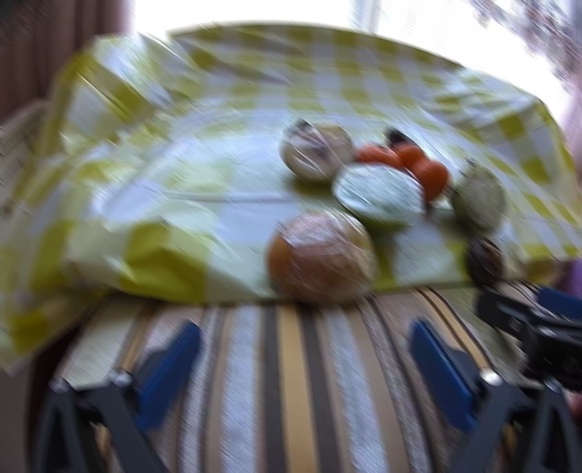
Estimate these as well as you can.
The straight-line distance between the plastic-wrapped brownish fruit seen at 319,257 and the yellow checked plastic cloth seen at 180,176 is 15.8 cm.
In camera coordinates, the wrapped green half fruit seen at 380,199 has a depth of 15.5 cm.
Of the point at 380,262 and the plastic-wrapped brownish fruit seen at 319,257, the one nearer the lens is the plastic-wrapped brownish fruit seen at 319,257.
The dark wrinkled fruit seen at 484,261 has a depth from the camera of 14.5 cm.
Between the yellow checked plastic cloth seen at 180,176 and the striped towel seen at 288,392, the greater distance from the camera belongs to the yellow checked plastic cloth.
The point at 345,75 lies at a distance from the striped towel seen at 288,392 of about 60.5 cm.
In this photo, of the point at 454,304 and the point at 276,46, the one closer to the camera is the point at 454,304.
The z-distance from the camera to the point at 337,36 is 49.1 cm.
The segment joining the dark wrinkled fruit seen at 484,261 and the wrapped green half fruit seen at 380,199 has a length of 9.2 cm.
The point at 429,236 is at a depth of 17.9 cm.
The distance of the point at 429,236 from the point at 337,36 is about 59.3 cm.
